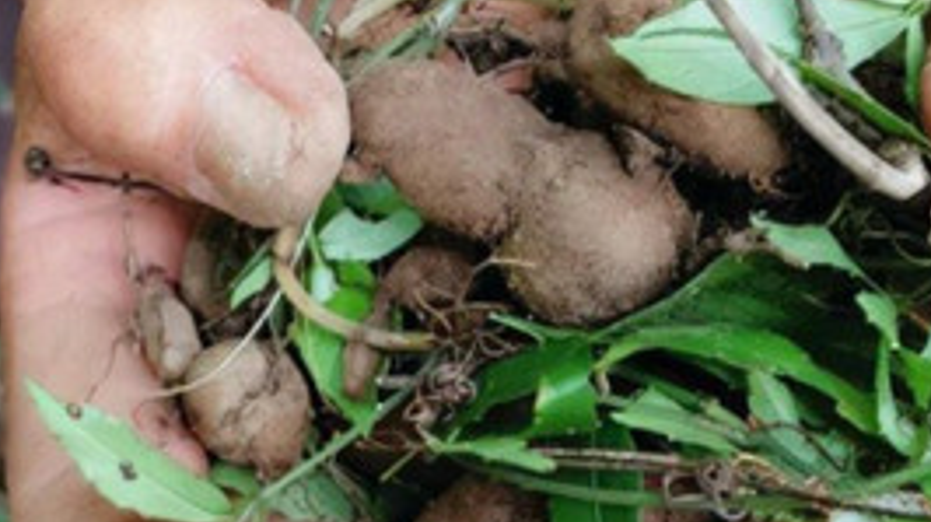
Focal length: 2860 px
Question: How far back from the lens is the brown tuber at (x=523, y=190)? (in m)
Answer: About 0.326 m

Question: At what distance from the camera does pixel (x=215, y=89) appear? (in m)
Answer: About 0.310 m

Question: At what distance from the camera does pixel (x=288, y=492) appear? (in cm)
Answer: About 33.4 cm

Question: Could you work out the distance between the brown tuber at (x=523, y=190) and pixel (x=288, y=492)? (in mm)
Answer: About 45 mm

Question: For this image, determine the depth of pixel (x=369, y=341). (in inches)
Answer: About 13.0 in

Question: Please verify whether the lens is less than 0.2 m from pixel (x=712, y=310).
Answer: No

